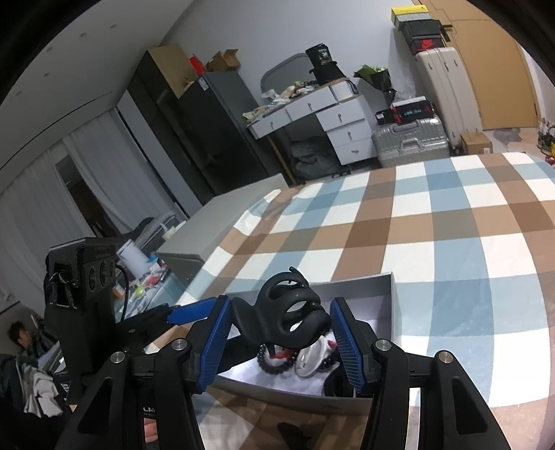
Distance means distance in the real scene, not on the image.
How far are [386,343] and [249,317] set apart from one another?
70 millimetres

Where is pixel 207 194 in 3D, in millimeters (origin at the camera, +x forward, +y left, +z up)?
(2761, 903, 402)

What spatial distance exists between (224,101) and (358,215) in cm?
189.8

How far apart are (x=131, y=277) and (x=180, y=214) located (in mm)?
2215

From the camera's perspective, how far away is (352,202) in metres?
0.399

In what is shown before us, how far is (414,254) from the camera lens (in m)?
0.223

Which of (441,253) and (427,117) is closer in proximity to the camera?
(441,253)

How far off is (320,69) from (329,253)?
1554mm

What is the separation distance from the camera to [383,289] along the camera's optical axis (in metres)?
0.159

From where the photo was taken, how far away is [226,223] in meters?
0.529

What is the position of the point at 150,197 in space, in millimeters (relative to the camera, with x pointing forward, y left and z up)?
(3003, 1945, 452)

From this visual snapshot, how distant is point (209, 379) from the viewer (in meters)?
0.065

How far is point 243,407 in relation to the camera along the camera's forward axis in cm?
16.5

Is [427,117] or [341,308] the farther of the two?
[427,117]

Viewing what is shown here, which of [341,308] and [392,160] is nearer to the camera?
[341,308]

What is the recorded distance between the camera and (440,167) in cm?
33.5

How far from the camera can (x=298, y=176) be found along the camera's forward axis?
2033mm

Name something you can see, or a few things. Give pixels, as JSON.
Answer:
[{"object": "box", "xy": [388, 304]}]
